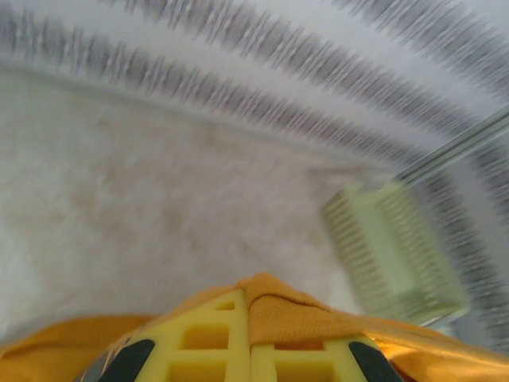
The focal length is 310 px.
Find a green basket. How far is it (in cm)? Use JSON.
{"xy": [403, 278], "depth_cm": 69.0}
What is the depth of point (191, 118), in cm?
61.3
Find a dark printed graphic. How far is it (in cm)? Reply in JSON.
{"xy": [246, 31], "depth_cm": 47.5}
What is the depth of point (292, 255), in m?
0.573
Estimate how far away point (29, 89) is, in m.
0.482
